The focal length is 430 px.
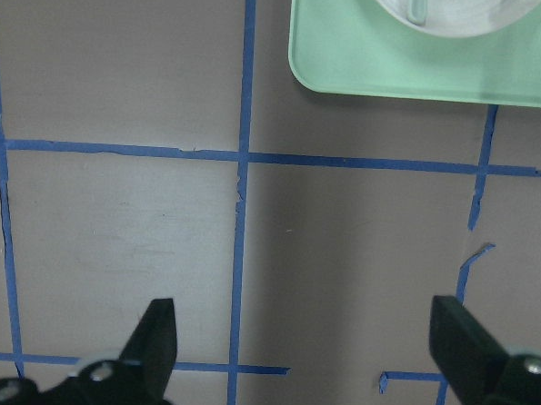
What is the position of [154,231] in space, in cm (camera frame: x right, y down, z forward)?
(-11.9, 2.9, 43.5)

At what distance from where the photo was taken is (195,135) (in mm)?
415

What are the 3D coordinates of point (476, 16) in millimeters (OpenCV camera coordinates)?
(189, -171, 390)

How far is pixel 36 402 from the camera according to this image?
9.4 centimetres

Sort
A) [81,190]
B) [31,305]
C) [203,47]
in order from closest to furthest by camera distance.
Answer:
[203,47] → [81,190] → [31,305]

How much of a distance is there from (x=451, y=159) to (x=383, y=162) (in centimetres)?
6.8

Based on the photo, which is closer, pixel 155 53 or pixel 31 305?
pixel 155 53

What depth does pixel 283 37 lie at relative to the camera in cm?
39.6

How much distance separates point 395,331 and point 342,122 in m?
0.24

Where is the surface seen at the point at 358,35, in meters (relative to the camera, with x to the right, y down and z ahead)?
(0.081, -0.154, 0.394)

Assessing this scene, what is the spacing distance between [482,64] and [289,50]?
0.18 metres

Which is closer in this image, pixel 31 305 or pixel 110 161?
pixel 110 161

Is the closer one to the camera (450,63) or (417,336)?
(450,63)

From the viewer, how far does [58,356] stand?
46.9cm

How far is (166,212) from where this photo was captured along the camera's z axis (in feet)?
1.41

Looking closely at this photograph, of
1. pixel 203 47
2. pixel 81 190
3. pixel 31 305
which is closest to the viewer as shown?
pixel 203 47

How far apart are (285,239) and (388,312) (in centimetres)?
14.0

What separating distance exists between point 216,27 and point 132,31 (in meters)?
0.08

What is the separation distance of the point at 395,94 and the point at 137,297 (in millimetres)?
332

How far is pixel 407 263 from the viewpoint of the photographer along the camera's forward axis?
44.6 centimetres

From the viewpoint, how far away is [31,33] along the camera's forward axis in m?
0.39

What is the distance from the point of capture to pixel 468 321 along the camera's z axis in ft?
0.40

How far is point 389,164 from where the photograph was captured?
0.42 meters
